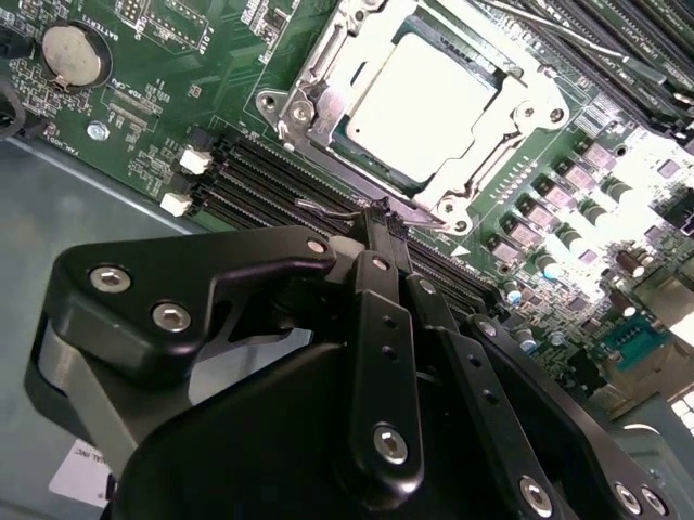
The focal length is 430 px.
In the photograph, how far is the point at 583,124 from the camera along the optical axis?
0.16 m

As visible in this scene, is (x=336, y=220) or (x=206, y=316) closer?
(x=206, y=316)

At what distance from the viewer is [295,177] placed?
0.572ft

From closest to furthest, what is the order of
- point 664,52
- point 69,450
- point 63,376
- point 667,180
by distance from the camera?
point 63,376 → point 69,450 → point 664,52 → point 667,180

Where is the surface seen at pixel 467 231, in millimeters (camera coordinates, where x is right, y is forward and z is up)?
(53, 186, 12)

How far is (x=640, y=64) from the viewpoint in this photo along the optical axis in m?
0.15

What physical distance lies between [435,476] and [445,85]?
128mm

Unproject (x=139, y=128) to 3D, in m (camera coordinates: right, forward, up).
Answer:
(-0.082, 0.169, 0.051)

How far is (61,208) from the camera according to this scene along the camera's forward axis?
160mm

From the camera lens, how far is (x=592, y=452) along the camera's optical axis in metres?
0.08

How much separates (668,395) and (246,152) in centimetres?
21.0

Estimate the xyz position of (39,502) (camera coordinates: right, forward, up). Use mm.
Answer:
(-64, 89, -51)

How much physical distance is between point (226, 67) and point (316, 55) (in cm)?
3.4

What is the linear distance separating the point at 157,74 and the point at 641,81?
0.18m

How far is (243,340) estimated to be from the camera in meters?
0.10

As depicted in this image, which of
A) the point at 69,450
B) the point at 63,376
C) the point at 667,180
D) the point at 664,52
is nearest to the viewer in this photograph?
the point at 63,376

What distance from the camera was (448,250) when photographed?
19.3cm

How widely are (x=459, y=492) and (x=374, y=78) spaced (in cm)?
13.0

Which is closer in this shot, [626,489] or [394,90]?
[626,489]

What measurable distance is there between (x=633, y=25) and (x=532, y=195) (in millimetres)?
66

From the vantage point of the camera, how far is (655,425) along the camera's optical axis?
188 mm

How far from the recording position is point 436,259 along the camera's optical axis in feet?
0.63

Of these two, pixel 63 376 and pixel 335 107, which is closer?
pixel 63 376
